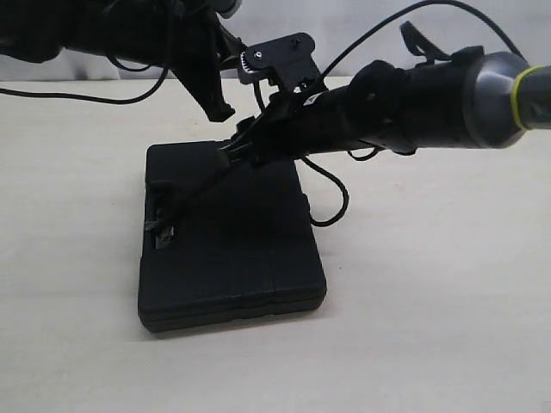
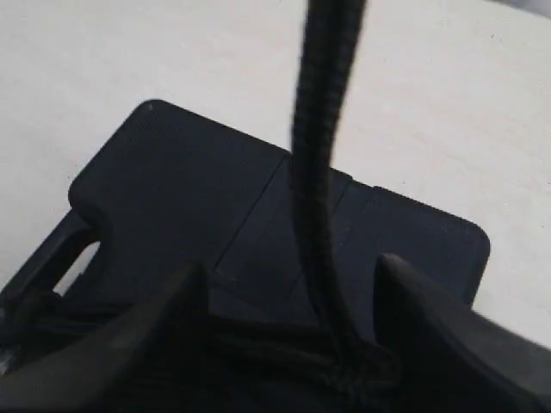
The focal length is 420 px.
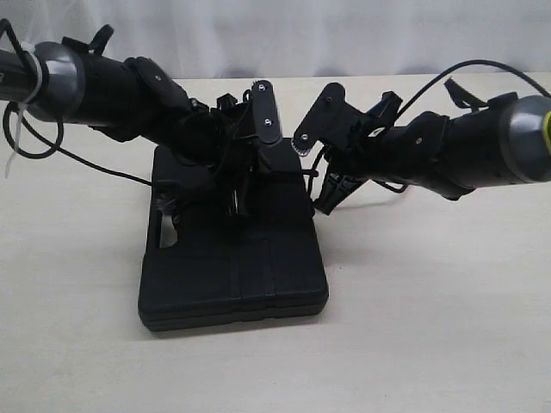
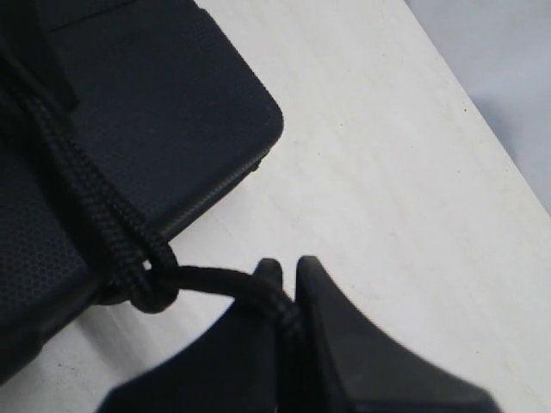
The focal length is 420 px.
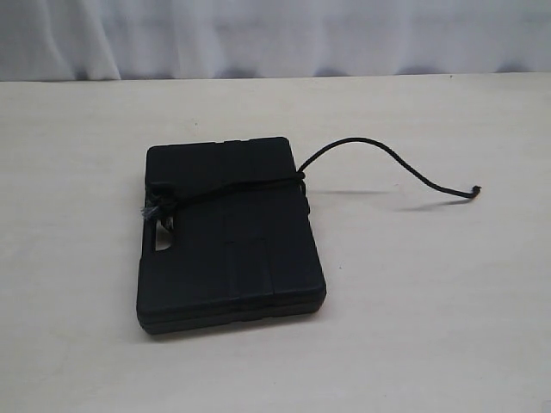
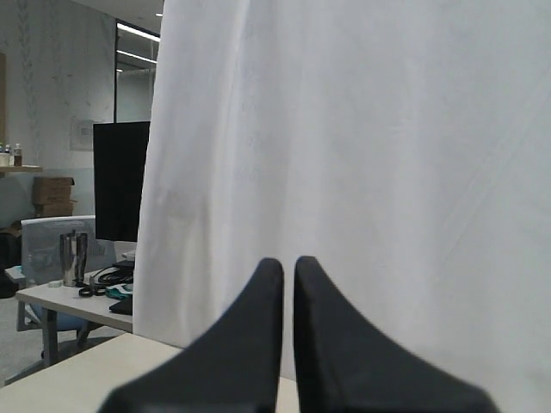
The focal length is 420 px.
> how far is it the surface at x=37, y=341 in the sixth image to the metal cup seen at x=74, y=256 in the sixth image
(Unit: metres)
around 1.367 m
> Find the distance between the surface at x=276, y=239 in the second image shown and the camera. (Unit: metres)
around 0.209 m
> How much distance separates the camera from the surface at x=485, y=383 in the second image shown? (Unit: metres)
around 0.065 m
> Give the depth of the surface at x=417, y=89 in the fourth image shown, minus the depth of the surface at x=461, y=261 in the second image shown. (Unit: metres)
0.170 m
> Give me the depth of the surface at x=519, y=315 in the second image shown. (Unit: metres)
around 0.243 m
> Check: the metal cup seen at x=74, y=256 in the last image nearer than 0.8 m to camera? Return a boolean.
false
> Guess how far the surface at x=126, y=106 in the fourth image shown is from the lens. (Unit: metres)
around 0.150 m
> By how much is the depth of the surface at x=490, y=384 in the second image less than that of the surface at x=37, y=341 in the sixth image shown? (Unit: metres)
2.386 m
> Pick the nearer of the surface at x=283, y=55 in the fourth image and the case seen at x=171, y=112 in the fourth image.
the case seen at x=171, y=112 in the fourth image
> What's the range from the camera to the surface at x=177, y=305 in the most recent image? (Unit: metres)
around 0.990 m
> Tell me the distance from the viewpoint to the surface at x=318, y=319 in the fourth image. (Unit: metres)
around 0.082 m
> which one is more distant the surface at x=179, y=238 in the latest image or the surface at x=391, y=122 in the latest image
the surface at x=179, y=238 in the latest image
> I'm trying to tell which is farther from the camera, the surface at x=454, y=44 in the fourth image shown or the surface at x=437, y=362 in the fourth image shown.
the surface at x=454, y=44 in the fourth image shown
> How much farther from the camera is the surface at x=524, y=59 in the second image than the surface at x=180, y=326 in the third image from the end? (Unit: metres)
0.145 m
